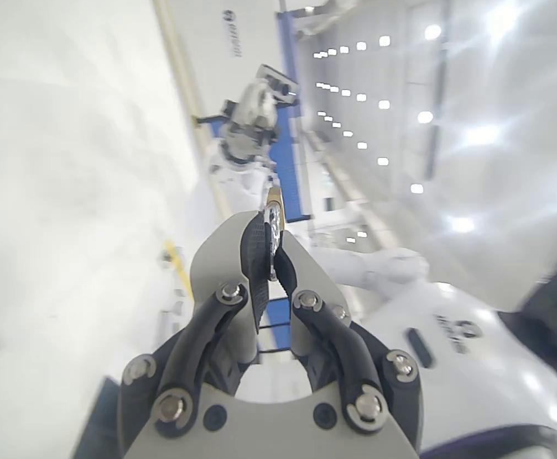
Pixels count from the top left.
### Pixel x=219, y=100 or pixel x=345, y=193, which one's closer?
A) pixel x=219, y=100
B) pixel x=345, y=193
A

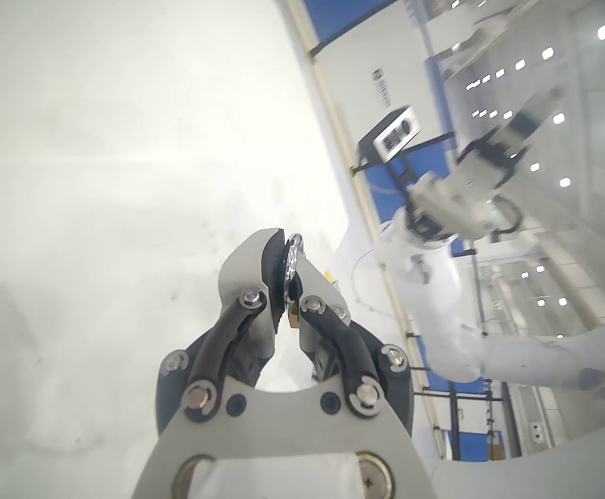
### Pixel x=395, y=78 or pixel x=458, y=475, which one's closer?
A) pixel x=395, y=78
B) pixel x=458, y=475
B

